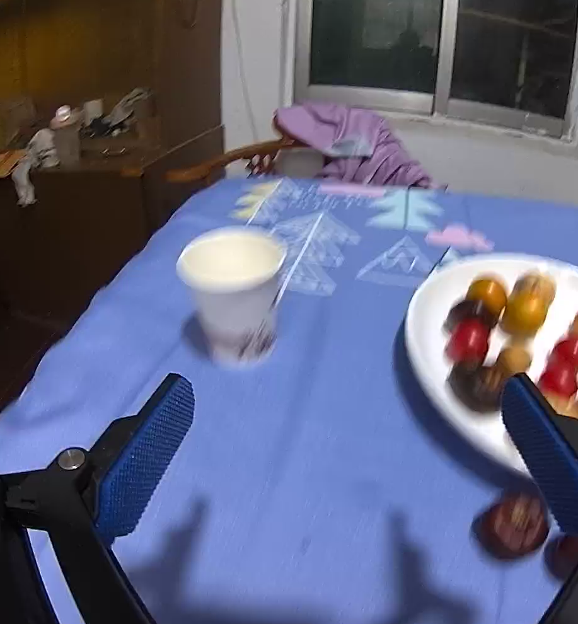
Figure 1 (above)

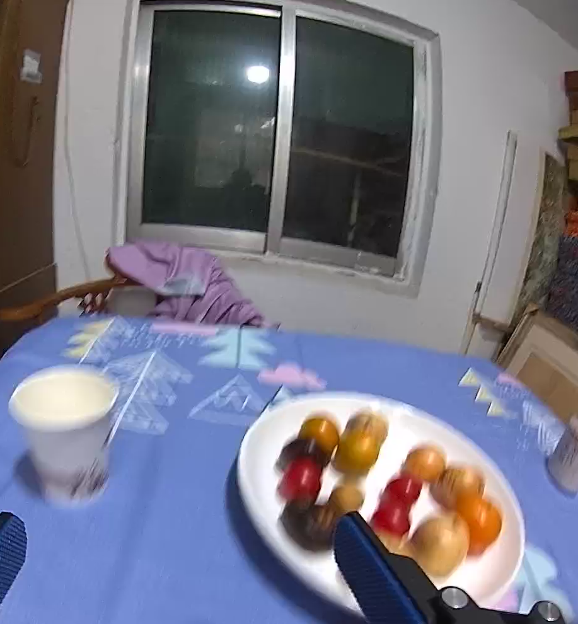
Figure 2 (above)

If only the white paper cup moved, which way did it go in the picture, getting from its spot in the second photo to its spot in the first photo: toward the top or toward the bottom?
toward the top
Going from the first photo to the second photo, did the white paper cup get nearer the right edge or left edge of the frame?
left edge
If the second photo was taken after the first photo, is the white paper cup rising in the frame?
no
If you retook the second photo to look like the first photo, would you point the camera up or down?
down
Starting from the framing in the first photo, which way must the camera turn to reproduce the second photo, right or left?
right
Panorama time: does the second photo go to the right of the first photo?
yes
